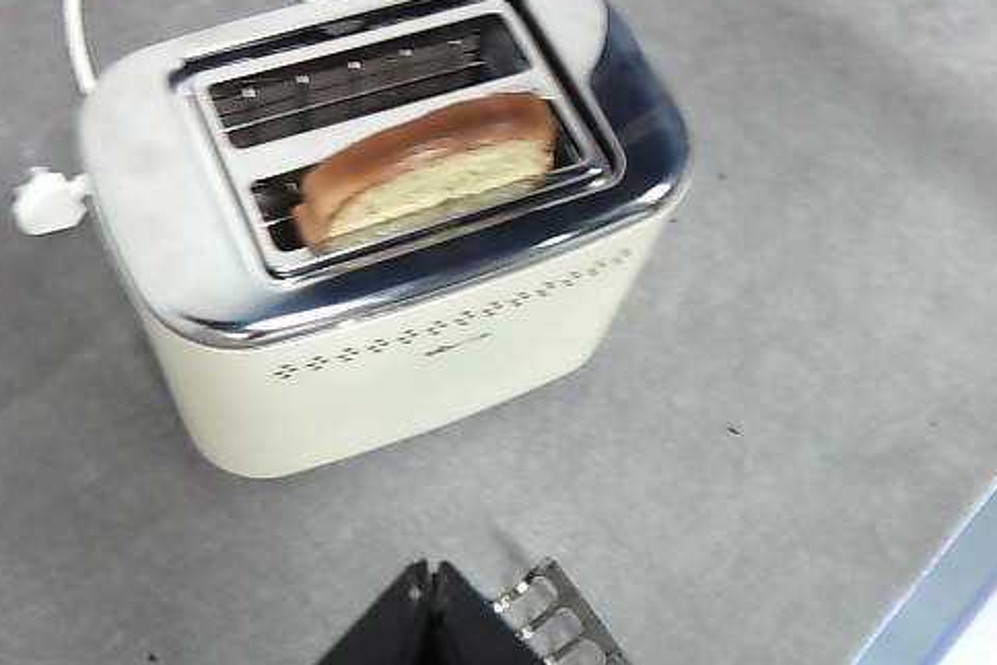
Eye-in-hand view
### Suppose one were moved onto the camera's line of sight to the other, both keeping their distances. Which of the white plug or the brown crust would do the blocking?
the brown crust

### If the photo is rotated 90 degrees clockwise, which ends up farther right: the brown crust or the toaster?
the brown crust

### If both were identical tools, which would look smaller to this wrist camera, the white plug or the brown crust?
the white plug

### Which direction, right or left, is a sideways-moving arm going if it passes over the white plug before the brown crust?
right

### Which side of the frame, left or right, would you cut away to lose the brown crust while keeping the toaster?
right

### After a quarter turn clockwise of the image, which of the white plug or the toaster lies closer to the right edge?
the white plug

